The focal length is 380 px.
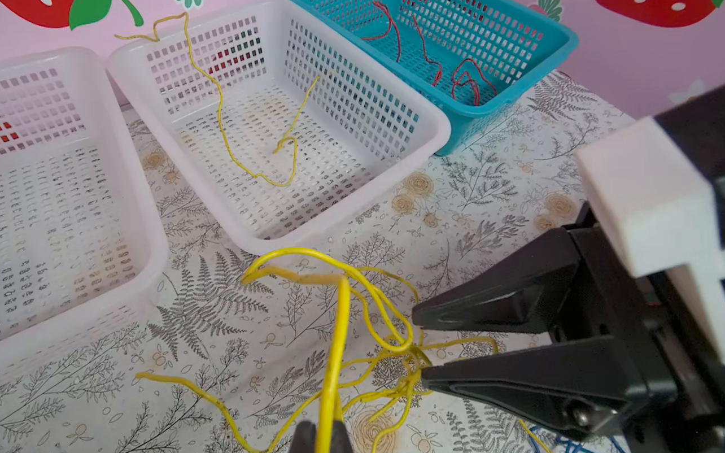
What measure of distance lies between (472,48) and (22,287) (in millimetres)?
689

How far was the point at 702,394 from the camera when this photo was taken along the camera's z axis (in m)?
0.14

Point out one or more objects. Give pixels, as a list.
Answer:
- single yellow cable (222, 129)

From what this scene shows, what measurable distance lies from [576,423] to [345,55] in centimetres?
43.7

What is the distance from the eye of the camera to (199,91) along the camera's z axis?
1.704 feet

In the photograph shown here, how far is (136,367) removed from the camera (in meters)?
0.34

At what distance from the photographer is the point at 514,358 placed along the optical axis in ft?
0.55

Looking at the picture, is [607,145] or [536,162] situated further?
[536,162]

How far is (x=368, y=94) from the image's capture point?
47.9 cm

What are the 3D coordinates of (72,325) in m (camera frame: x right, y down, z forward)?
(-0.211, 0.067, 0.254)

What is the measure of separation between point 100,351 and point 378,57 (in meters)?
0.43

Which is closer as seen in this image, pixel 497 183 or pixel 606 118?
pixel 497 183

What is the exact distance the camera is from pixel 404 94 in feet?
1.45

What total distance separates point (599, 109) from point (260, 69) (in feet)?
1.77

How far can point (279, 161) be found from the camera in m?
0.49

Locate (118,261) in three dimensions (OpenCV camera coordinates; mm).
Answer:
(-266, 36, 386)

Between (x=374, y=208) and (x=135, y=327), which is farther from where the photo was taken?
(x=374, y=208)

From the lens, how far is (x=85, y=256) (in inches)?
15.15
